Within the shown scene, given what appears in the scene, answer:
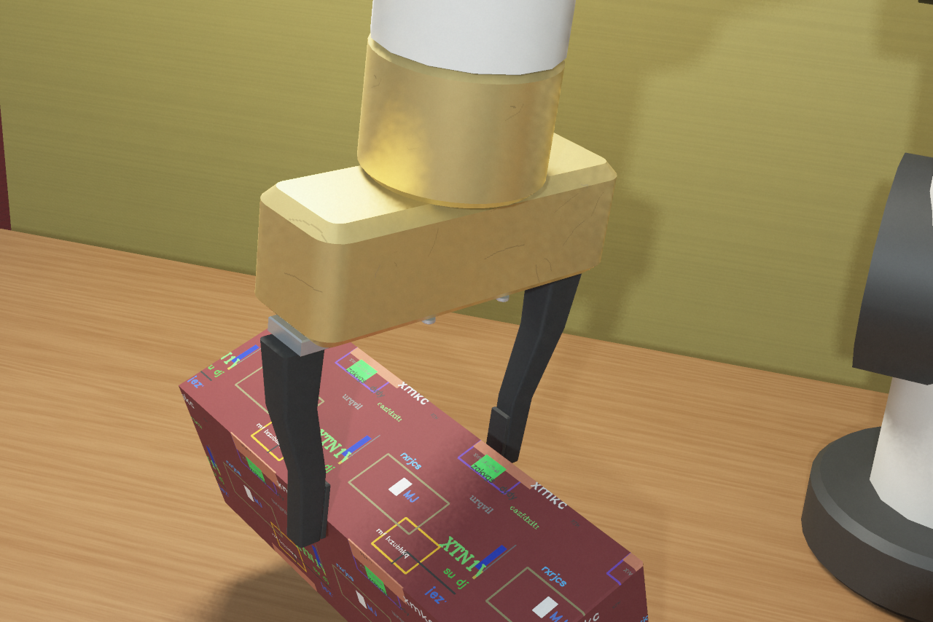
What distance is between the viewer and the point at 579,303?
3.405 ft

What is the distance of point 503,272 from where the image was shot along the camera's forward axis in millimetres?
467

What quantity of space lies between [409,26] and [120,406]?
16.01 inches

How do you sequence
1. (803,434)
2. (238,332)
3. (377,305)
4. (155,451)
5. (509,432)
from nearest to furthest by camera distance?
1. (377,305)
2. (509,432)
3. (155,451)
4. (803,434)
5. (238,332)

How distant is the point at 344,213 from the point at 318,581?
0.631 ft

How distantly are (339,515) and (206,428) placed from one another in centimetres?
9.4

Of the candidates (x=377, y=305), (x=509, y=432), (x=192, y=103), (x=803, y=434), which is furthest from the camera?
(x=192, y=103)

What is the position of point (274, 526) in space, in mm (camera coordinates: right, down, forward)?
(-79, 89, 558)

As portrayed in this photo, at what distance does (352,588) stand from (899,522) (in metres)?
0.27

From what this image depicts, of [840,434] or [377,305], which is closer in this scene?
[377,305]

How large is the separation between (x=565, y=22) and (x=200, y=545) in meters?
0.33

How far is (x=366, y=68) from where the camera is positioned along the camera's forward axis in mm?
436

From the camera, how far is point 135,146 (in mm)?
1096

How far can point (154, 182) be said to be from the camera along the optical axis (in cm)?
110.5

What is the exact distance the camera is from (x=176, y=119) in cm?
107.5

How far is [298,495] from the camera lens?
0.48 m

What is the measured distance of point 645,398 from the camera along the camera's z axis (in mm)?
797

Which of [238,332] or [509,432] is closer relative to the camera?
[509,432]

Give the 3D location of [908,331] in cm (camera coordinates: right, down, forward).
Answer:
(19.1, 0.9, 58.6)

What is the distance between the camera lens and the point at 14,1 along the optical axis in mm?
1075

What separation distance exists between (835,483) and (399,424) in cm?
24.9

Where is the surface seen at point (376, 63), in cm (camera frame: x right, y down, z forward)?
(-2.8, -7.8, 42.6)
